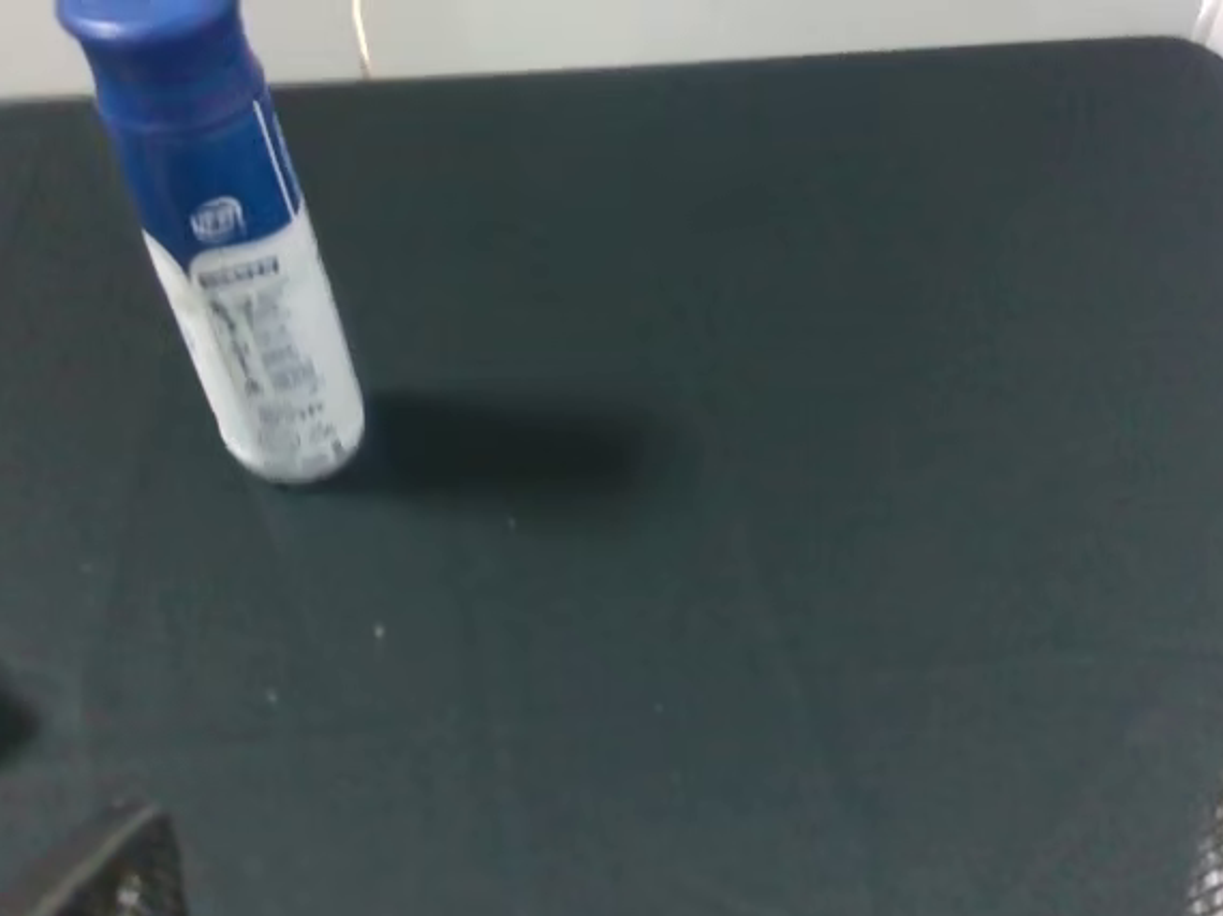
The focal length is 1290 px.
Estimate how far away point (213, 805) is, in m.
0.395
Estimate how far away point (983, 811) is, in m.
0.385
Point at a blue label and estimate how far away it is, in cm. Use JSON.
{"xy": [217, 187], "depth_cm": 36.9}
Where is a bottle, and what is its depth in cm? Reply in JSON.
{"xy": [185, 106], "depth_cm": 34.9}
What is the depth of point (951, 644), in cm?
42.1
